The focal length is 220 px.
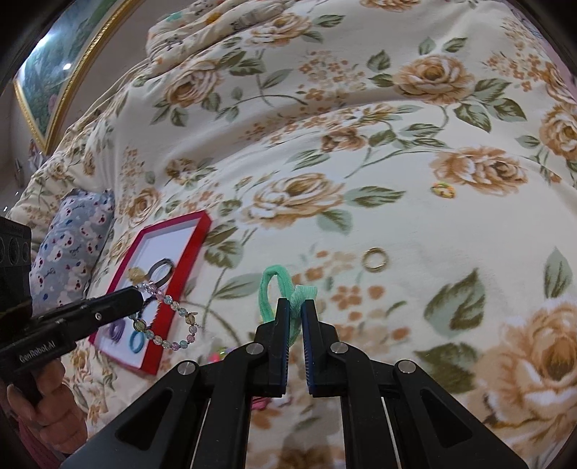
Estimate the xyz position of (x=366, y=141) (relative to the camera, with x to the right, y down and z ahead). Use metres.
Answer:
(0.127, -0.182, 0.337)

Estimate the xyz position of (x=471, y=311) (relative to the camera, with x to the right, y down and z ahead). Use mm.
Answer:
(141, 50, 127)

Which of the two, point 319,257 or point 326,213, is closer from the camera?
point 319,257

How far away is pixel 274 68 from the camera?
0.383 m

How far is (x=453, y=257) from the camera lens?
0.162 metres

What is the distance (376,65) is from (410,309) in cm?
48.4

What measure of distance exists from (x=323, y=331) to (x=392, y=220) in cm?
16.8

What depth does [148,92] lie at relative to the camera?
416mm

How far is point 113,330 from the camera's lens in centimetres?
27.2

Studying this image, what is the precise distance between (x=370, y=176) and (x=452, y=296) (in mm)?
193

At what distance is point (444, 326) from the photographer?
133 millimetres

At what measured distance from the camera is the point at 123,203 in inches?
23.97

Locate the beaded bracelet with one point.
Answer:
[170, 318]

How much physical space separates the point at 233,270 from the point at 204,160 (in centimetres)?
39.9

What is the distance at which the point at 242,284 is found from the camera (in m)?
0.254

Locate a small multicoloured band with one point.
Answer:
(444, 189)

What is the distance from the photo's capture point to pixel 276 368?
0.071 metres

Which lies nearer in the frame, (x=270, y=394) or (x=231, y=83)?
(x=270, y=394)

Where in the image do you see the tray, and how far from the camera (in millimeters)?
(188, 260), 317 millimeters

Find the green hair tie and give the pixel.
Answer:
(278,289)

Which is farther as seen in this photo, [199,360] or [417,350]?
[199,360]
